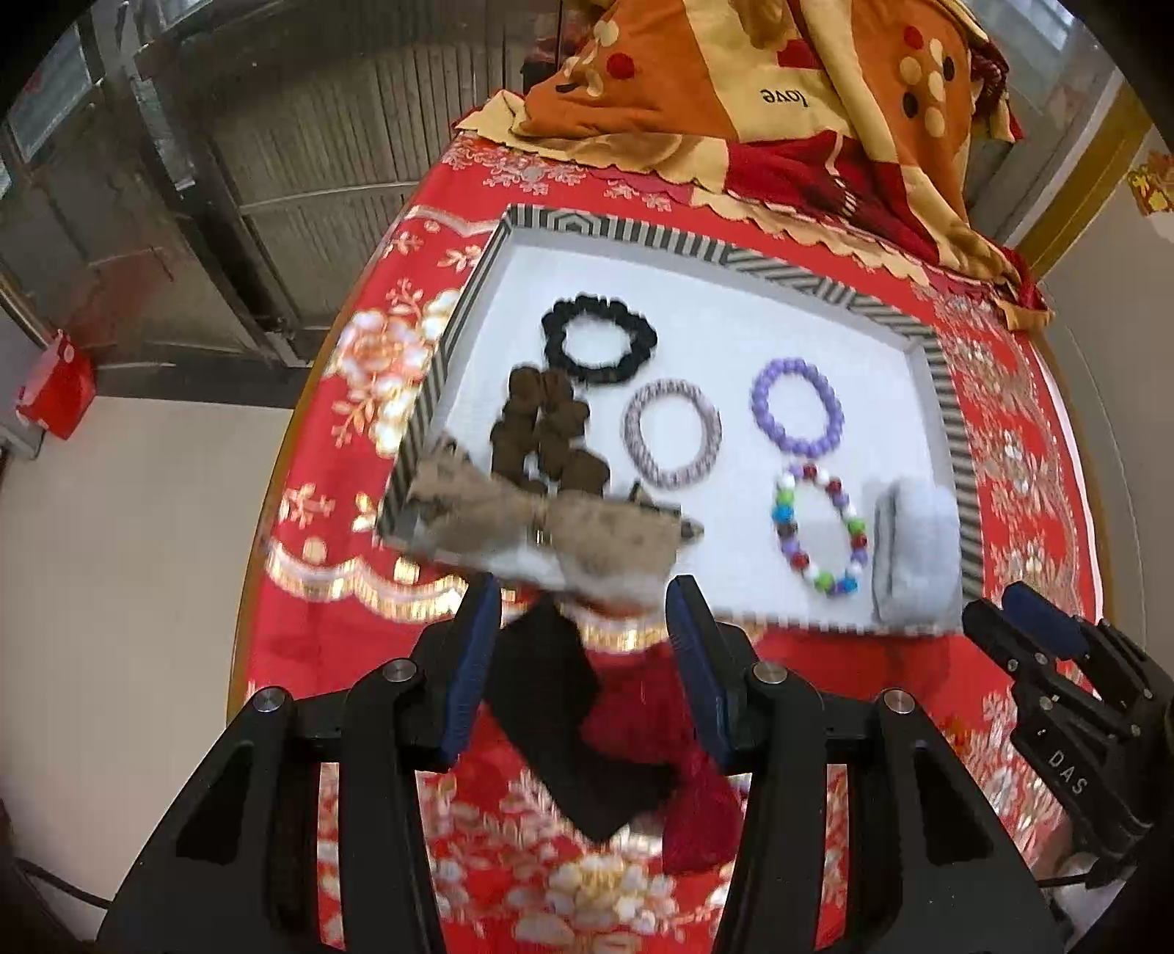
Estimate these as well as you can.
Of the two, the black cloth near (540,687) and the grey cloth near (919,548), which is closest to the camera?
black cloth
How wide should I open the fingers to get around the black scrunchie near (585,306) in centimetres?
6.3
